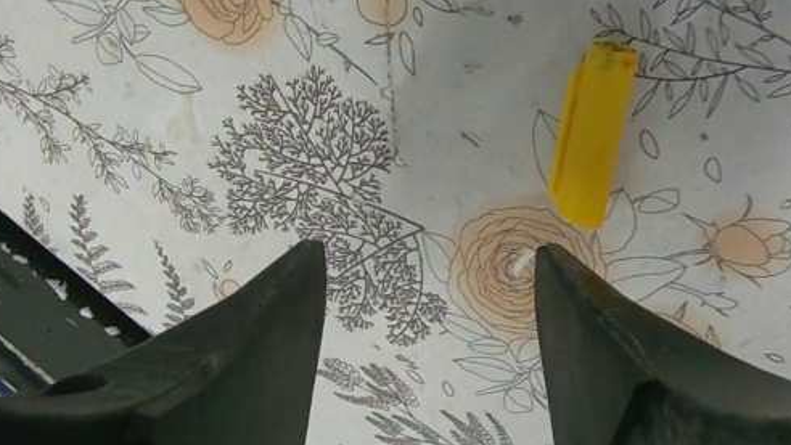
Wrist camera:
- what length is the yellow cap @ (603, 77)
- 0.043 meters
